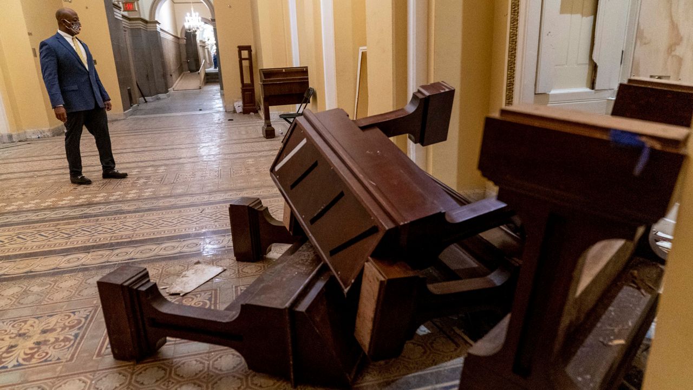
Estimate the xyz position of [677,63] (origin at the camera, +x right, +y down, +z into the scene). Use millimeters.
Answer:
(2307, -919, 2990)

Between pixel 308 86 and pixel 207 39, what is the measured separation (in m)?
26.0

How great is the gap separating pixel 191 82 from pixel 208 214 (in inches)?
896

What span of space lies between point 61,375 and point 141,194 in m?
2.94

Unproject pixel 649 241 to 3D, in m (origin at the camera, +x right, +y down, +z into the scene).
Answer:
(1.34, 0.21, 1.89)

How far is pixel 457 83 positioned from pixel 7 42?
8.90 meters

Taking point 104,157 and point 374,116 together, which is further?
point 104,157

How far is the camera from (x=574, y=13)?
10.0 feet

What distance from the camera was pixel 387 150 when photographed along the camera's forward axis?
1.81 m

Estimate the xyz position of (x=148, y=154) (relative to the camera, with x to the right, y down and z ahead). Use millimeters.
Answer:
(-3054, -629, 6605)

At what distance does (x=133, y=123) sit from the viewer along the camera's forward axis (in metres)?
10.2

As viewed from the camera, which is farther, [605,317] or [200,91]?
[200,91]

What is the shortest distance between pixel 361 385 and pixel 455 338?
1.74 feet

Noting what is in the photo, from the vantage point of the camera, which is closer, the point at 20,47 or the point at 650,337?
the point at 650,337

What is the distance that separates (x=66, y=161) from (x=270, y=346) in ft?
20.3

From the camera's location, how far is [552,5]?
115 inches

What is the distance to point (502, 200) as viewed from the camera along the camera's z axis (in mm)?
1002

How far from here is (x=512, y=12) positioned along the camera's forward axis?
2982 mm

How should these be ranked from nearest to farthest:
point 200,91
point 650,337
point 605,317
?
point 605,317 → point 650,337 → point 200,91

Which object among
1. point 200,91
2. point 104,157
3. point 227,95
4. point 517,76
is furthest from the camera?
point 200,91

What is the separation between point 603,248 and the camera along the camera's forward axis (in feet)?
4.71

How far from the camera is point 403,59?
11.3ft

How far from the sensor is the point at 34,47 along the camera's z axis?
8383mm
